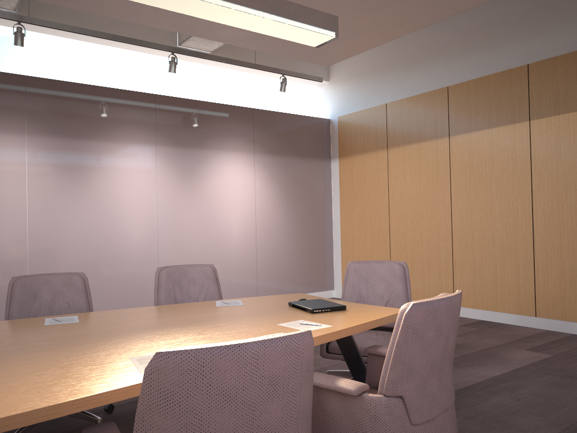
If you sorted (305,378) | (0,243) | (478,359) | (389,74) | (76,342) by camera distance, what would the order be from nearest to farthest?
(305,378) < (76,342) < (478,359) < (0,243) < (389,74)

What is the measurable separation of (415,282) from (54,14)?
19.0 feet

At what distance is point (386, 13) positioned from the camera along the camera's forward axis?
14.5ft

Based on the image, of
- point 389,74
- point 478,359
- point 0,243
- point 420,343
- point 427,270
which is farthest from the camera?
point 389,74

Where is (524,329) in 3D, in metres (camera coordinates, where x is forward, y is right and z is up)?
(5.68, 2.68, -1.28)

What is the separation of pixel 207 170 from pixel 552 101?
4.42 meters

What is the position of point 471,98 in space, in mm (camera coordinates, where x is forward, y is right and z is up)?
(6362, 2328, 1496)

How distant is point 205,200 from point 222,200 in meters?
0.27

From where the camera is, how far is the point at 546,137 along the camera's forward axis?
5610mm

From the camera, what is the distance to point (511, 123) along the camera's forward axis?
234 inches

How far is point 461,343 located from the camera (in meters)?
5.11

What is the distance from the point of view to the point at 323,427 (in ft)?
6.65

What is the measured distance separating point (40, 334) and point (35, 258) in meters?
3.79

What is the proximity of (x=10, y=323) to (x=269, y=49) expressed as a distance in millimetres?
3693

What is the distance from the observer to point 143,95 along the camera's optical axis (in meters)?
6.59

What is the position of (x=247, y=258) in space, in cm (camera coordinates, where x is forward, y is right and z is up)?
(747, -62, -63)

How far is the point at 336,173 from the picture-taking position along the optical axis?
8.42 m

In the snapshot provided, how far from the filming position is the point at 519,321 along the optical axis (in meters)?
5.88

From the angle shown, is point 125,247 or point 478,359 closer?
point 478,359

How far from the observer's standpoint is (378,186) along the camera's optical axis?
7644 millimetres

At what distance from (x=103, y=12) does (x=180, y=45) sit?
8.88 ft

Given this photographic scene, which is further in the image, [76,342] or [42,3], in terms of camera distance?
[42,3]
